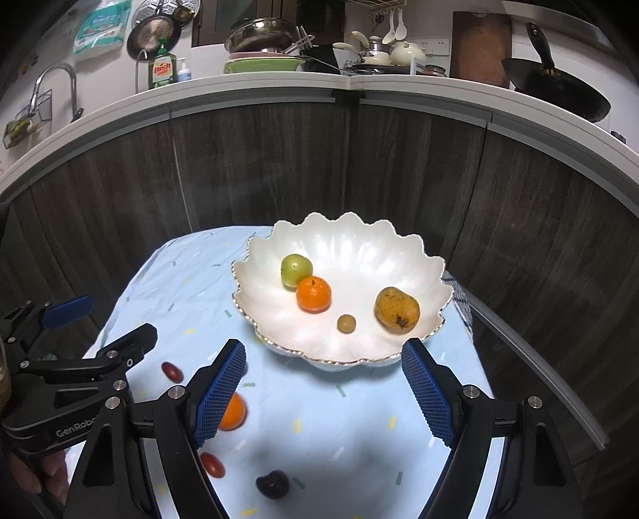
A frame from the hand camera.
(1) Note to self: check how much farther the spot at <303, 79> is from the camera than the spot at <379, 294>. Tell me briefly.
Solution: It's 4.1 in deeper.
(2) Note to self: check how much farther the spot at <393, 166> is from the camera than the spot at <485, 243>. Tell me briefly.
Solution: It's 5.3 in deeper.
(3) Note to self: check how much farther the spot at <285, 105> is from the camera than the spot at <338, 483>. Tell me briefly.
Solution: It's 11.9 in deeper.
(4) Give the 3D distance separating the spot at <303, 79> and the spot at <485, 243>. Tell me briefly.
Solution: Around 20.4 in, point to point.
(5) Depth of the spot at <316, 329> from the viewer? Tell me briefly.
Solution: Its depth is about 12.1 in.
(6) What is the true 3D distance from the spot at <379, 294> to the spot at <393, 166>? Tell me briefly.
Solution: I'd say 13.4 in.
